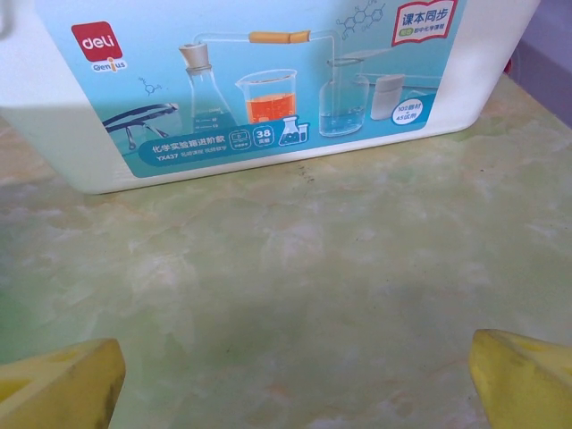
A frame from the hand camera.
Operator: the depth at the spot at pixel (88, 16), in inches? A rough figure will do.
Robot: approximately 5 in
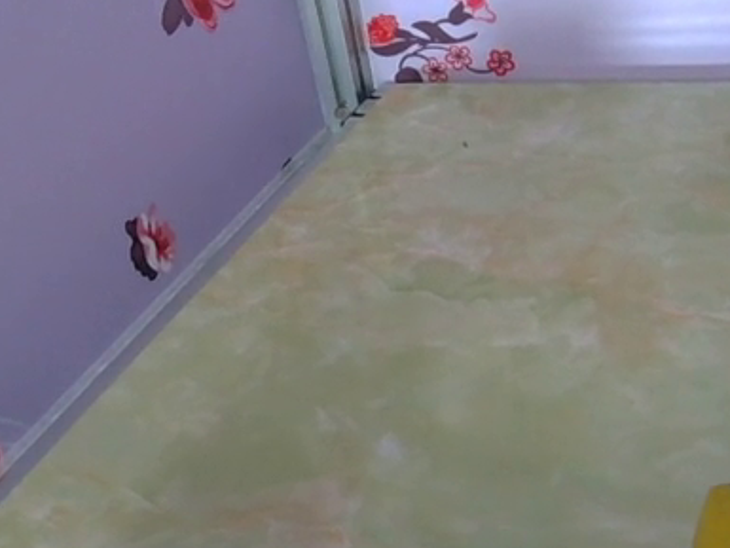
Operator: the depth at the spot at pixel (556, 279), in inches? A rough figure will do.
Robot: approximately 13 in
